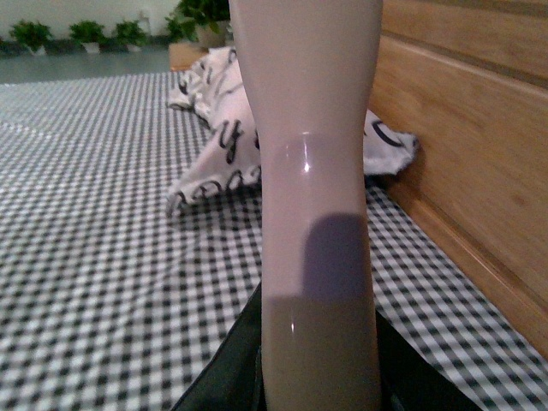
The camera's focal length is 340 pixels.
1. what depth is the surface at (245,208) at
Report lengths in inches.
22.8 in.
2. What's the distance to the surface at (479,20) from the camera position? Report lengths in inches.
16.1 in.
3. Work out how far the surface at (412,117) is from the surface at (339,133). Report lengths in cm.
53.9 cm.
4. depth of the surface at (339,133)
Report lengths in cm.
7.9 cm.
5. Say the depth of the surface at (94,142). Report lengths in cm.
81.1 cm.
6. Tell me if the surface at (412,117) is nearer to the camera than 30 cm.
No.
